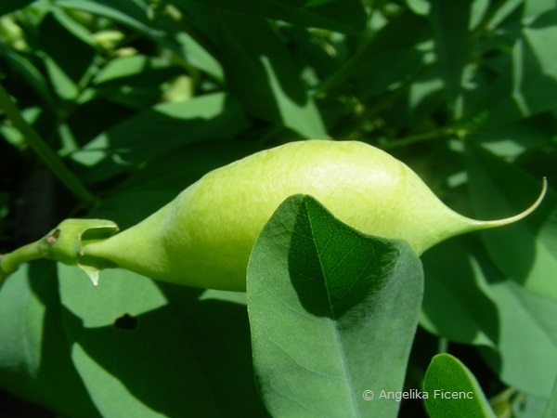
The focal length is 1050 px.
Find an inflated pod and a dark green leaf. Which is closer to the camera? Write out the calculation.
Inflated pod: at (260, 189), depth: about 10.8 cm
Dark green leaf: at (161, 134), depth: about 15.9 cm
Compare the depths: 10.8 < 15.9
Closer to the camera: inflated pod
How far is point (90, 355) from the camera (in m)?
0.122
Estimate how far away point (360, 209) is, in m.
0.108
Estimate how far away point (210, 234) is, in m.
0.110
